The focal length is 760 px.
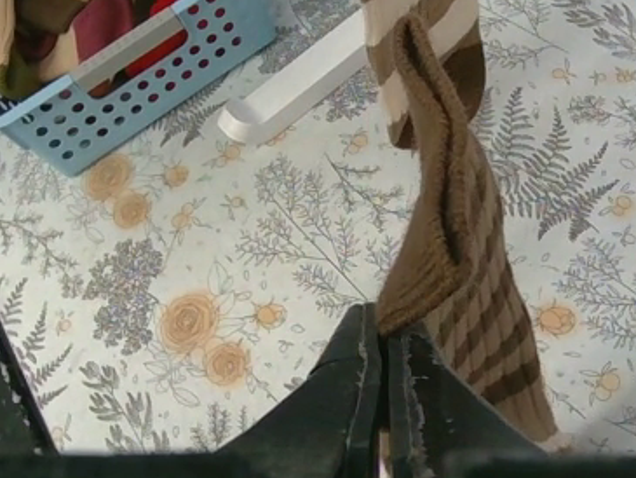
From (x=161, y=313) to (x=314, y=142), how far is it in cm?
15.2

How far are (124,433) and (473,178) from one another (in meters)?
0.385

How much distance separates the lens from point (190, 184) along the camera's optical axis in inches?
21.28

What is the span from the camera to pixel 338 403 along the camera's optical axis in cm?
9.4

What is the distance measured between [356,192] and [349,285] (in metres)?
0.065

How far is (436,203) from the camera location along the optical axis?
0.126m

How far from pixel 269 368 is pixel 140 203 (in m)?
0.169

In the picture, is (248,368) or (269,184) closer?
(248,368)

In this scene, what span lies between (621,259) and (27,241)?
409mm

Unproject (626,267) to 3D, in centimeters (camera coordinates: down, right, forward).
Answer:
(1.6, 17.4, 40.9)

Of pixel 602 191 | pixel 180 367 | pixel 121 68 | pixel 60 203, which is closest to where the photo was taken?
pixel 602 191

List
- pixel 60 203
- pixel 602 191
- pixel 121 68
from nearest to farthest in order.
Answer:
pixel 602 191 < pixel 121 68 < pixel 60 203

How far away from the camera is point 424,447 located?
0.262 ft

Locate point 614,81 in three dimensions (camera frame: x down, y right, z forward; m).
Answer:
(-0.101, 0.191, 0.467)

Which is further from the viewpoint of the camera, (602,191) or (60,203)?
(60,203)

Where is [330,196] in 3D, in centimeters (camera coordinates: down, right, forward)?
(-2.8, 0.9, 49.7)

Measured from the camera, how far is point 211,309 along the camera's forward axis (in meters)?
0.486

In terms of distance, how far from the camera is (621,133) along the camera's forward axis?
0.448m

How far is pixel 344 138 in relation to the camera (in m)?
0.514

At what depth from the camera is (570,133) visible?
460mm

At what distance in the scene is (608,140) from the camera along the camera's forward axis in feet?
1.472

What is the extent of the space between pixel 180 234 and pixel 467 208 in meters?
0.413

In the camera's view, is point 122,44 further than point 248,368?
Yes
